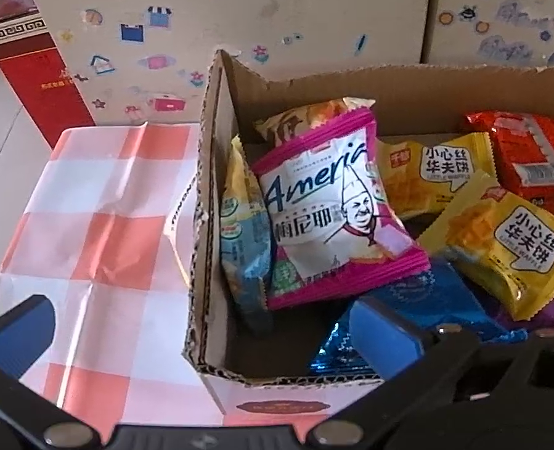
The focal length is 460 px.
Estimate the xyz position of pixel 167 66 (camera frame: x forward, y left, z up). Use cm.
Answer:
(30.7, 7.6, 11.3)

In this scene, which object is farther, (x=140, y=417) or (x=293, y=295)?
(x=140, y=417)

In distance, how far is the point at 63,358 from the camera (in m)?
0.243

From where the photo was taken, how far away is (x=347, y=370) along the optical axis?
177mm

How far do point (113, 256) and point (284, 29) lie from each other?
0.184m

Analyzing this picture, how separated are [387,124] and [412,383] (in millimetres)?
254

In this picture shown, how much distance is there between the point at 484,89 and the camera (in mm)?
286

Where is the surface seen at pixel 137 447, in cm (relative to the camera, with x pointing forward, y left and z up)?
(5.7, 1.8, -3.2)

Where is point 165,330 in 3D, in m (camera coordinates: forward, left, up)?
(0.254, 0.063, -0.061)

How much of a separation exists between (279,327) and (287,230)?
58mm

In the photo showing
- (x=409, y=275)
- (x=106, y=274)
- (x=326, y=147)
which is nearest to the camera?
(x=409, y=275)

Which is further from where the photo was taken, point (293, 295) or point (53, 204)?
point (53, 204)

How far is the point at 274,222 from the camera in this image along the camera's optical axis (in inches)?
8.09

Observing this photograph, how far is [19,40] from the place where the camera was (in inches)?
18.55

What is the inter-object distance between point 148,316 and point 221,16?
0.192m

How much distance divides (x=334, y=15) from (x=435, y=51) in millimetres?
75

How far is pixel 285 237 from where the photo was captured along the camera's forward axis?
199 millimetres

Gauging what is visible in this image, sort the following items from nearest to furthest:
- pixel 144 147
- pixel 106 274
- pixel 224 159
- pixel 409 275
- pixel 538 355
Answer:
pixel 538 355
pixel 409 275
pixel 224 159
pixel 106 274
pixel 144 147

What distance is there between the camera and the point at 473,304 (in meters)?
0.180

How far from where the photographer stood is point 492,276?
203 mm

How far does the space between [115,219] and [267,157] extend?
127 millimetres

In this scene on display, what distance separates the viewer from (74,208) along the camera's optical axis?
306 millimetres

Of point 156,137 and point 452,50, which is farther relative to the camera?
point 156,137
